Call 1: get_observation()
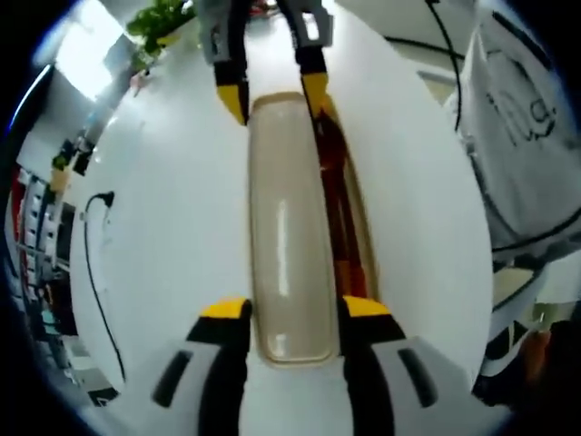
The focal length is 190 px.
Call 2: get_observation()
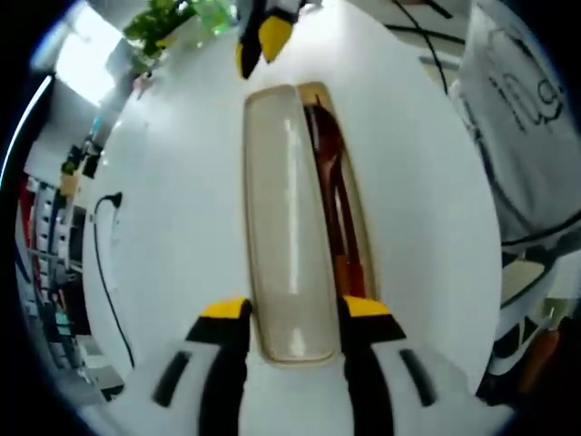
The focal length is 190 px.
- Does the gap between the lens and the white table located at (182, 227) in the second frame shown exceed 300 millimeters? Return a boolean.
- False
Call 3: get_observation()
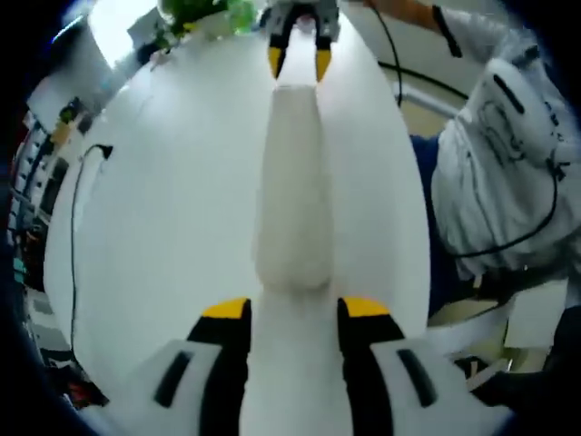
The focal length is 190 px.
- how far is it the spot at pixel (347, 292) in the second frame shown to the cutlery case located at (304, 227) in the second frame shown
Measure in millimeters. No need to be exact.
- About 56 millimeters.
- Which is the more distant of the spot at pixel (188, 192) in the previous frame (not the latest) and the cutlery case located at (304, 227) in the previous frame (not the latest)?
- The farther one is the spot at pixel (188, 192) in the previous frame (not the latest).
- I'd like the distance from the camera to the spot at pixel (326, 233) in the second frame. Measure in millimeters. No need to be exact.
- 124 millimeters or so.
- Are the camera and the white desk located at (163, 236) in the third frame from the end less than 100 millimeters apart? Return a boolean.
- False
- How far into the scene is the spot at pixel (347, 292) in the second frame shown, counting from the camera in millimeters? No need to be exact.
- That's 124 millimeters.
